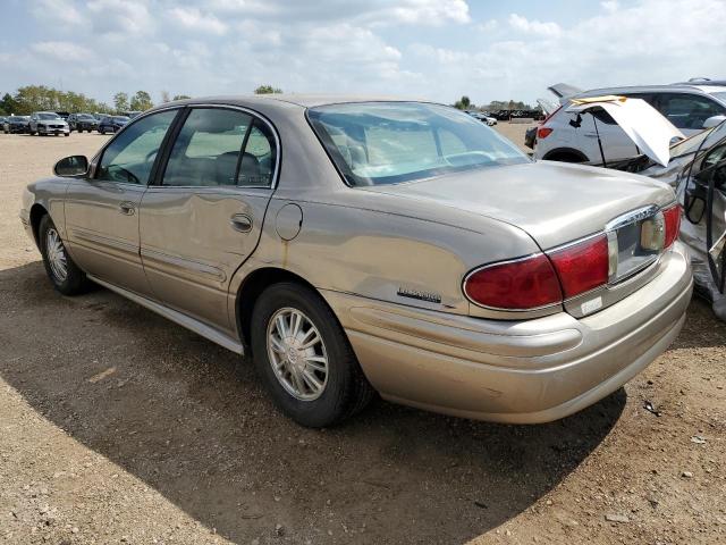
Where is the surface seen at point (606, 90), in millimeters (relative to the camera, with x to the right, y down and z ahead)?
(3432, -2568, 8148)

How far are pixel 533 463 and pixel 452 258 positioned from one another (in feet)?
3.62

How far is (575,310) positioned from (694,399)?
1456 millimetres

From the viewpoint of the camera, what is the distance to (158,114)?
12.2 feet

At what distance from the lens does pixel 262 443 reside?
2744 mm

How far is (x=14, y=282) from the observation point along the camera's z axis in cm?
525

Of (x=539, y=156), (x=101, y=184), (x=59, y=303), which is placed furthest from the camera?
(x=539, y=156)

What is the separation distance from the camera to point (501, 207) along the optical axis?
2209mm

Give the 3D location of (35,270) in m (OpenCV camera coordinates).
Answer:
(-3.18, -0.02, 5.61)

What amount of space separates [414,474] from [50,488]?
1.56 m

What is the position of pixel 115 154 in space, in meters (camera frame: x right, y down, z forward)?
(-1.72, -0.81, 4.00)

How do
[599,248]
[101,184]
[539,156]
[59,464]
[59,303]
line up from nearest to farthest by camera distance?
[599,248] < [59,464] < [101,184] < [59,303] < [539,156]

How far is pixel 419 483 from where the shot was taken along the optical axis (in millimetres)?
2445

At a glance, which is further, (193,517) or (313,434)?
(313,434)

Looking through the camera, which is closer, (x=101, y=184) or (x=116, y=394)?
(x=116, y=394)

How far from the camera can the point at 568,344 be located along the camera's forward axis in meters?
2.05

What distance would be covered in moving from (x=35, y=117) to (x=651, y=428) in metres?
45.3

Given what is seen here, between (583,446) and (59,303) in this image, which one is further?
(59,303)

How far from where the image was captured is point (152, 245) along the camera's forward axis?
136 inches

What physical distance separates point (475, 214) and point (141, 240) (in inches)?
89.4

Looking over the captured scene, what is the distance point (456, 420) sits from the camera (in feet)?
9.48

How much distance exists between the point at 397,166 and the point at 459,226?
0.76 metres

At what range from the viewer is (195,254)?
3.11m
